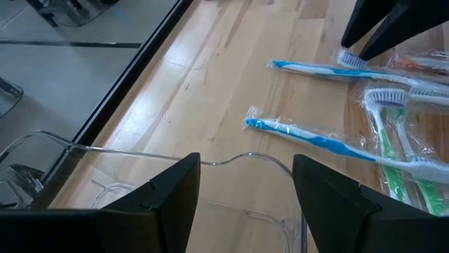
In the eye-in-hand camera, how far vertically is the toothbrush seen at (429,169) from the gripper's approach line (mm)? A rough figure will do.
=> Looks like 30 millimeters down.
Left or right: which way must the jaws travel to line up with the toothbrush seen at (429,169)?
=> Right.
